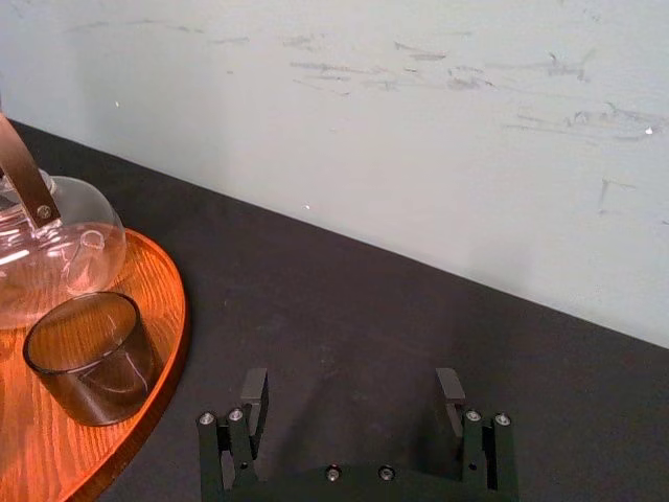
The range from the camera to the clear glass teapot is 12 inches.
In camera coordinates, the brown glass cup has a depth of 11 inches.
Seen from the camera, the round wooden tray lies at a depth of 10 inches.
